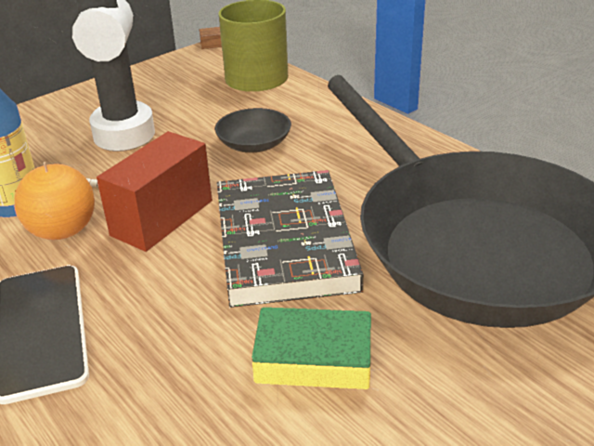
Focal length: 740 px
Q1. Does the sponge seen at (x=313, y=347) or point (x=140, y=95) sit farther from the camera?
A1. point (x=140, y=95)

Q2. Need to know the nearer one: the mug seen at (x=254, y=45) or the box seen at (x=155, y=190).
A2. the box

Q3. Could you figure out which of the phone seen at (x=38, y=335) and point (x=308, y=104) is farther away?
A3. point (x=308, y=104)

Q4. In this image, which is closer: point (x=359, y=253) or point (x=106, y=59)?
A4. point (x=359, y=253)

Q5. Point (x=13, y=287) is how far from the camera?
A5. 0.684 m

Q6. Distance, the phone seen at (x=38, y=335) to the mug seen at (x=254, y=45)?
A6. 0.509 m

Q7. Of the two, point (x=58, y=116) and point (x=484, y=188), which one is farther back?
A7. point (x=58, y=116)

